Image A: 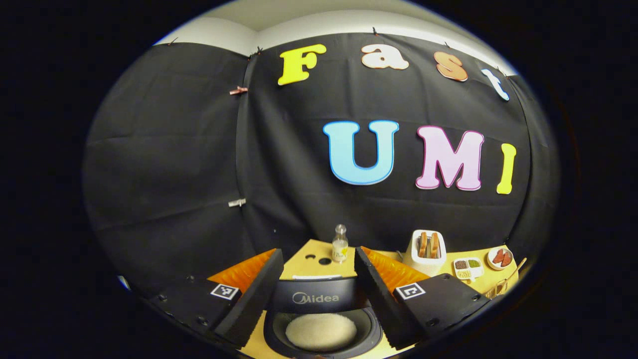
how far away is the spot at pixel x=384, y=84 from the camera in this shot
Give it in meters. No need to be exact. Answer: 0.54
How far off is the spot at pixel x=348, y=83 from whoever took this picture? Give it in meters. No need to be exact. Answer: 0.60
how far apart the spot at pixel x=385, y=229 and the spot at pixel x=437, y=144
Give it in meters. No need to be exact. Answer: 0.49
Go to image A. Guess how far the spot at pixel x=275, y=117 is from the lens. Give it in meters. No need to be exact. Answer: 0.75
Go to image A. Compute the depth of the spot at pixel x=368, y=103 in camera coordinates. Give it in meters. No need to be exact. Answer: 0.59
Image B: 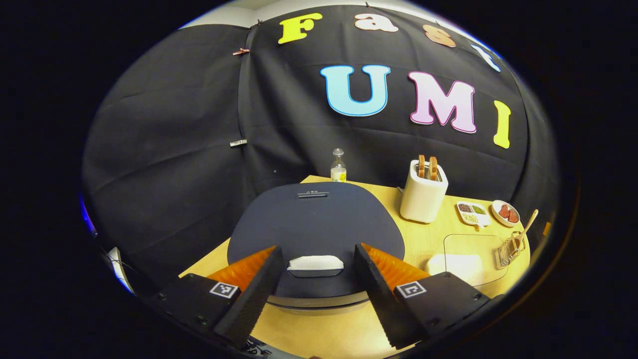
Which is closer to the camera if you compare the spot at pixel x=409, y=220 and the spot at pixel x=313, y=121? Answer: spot at pixel x=409, y=220
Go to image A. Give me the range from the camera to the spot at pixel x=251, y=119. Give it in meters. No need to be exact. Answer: 0.80
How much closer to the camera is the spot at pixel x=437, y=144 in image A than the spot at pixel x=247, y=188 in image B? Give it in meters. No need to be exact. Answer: 0.39
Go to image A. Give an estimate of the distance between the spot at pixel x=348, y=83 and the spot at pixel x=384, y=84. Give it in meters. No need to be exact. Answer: 0.17
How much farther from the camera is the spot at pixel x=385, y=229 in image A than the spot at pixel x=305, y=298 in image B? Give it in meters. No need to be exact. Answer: 0.55
